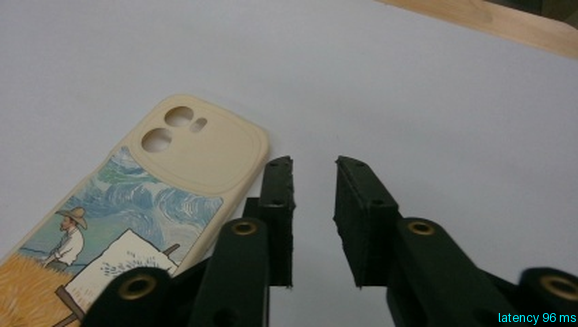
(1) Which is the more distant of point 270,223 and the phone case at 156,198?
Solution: phone case at 156,198
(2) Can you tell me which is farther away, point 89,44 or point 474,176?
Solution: point 89,44
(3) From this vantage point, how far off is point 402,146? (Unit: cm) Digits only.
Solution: 19.9
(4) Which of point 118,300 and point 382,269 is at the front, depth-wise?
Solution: point 118,300
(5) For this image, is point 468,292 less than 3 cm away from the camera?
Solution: No
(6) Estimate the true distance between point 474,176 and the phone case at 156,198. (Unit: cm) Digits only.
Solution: 19.4
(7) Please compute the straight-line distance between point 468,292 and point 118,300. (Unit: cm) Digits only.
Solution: 6.3
